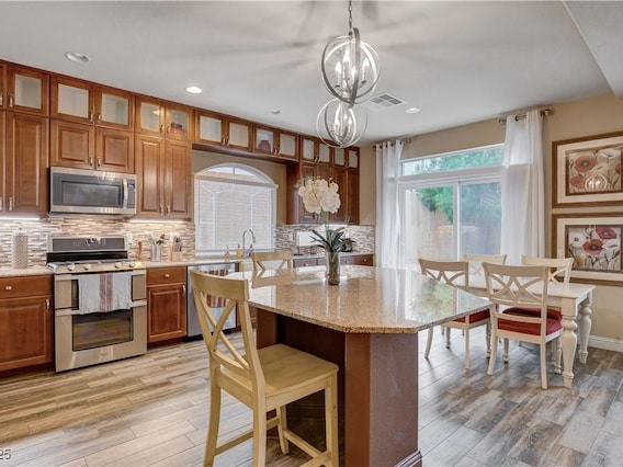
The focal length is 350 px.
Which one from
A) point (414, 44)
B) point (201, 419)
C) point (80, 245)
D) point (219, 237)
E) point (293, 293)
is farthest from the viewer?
point (219, 237)

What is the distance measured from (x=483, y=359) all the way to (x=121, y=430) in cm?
314

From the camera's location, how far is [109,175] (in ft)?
11.4

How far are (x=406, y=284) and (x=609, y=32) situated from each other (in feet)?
7.29

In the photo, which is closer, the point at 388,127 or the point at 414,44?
the point at 414,44

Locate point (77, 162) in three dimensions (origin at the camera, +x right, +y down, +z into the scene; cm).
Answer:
(-227, -69, 333)

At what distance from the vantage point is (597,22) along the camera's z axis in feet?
7.68

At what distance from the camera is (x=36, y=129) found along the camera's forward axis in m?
3.11

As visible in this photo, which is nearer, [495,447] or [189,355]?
[495,447]

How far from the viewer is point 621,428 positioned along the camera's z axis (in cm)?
228

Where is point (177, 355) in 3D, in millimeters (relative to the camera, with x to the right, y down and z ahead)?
(-1354, 1231, 3492)

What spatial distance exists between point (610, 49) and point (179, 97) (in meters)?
3.84

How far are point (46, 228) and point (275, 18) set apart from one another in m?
2.90

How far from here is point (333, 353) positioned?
200 cm

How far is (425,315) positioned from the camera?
55.1 inches

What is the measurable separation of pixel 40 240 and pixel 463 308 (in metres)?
3.73

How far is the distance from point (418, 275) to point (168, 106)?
10.6 feet

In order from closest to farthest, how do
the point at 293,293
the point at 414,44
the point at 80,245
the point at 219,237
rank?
1. the point at 293,293
2. the point at 414,44
3. the point at 80,245
4. the point at 219,237

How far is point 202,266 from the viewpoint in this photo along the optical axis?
12.7 feet

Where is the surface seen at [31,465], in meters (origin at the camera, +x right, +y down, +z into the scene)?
(-1.50, 1.24, 1.83)

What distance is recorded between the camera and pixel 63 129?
3.24m

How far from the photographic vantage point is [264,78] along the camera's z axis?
3.37 metres
